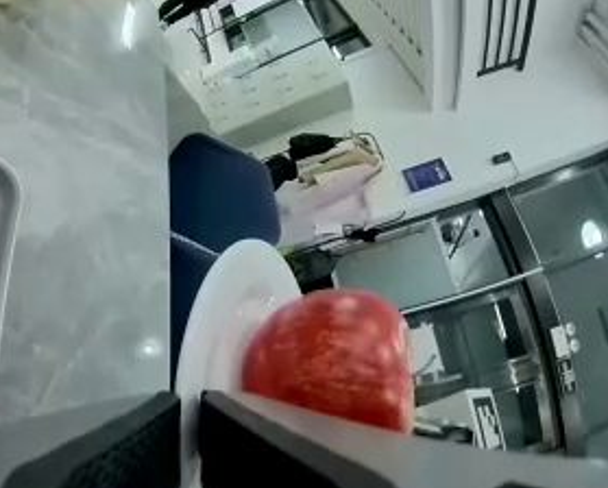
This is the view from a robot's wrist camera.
Looking at this photo, is the surface at 40,9 or the surface at 454,49 farther from where the picture was taken? the surface at 454,49
Is the separation between the surface at 35,415 and the camera under 0.3 ft? no
Please identify which of the surface at 181,242 and the surface at 369,179 is nearest the camera. the surface at 181,242
So how far away from us is the surface at 478,201 in this picture? around 11.8 ft
What's the depth of the surface at 371,166 in this frame? around 10.7 ft
How far would I have to move to get from the surface at 371,166 to the surface at 40,9 in a straight line? around 10.4 ft
